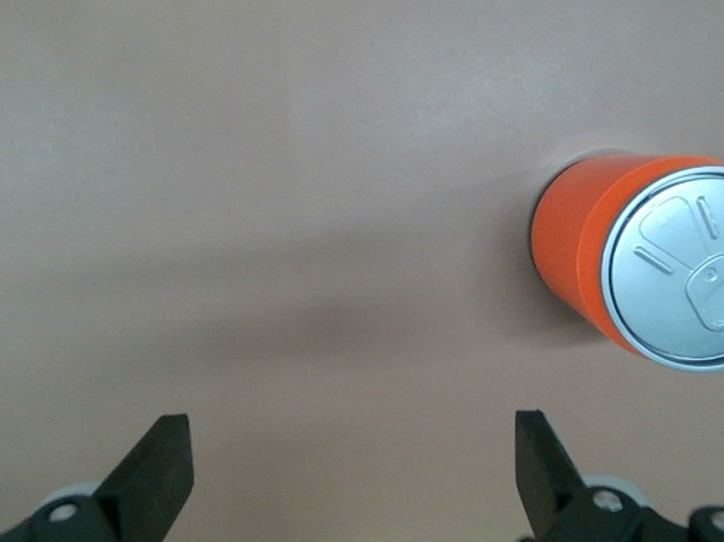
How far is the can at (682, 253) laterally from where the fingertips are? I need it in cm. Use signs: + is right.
24.2
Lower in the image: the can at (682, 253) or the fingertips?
the fingertips
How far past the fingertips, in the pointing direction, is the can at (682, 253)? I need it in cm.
26.5
